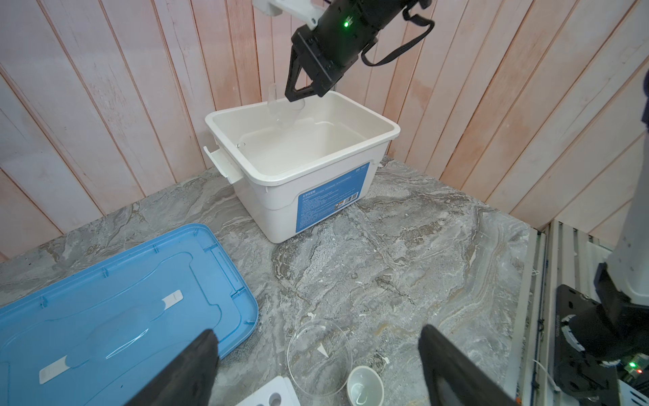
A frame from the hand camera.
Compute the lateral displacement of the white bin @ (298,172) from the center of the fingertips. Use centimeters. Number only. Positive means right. -2.4
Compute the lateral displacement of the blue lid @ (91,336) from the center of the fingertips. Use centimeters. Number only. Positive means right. -31.1
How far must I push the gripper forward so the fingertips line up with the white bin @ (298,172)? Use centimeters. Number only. 25.6
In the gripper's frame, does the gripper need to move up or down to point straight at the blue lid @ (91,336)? down
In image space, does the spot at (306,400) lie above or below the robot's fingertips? below
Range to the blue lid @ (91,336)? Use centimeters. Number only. 31.4
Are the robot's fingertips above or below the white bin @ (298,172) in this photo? below
